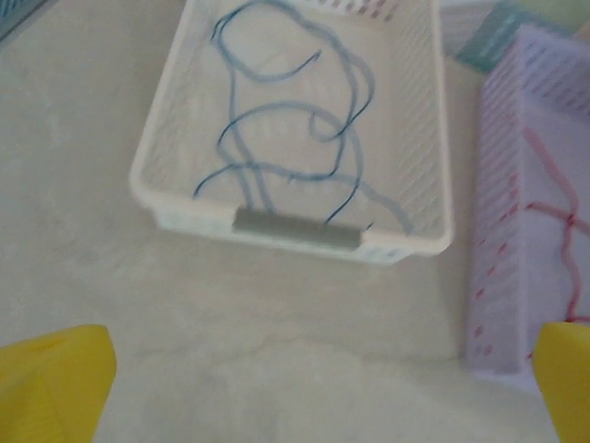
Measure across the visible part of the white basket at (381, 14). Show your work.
Physical span ≈ 20.9 cm
Opposite edges: (165, 69), (445, 113)
Span in pixels = √((445 − 165)² + (113 − 69)²) = 283 px
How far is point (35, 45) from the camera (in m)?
0.357
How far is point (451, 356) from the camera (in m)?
0.331
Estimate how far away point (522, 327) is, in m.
0.268
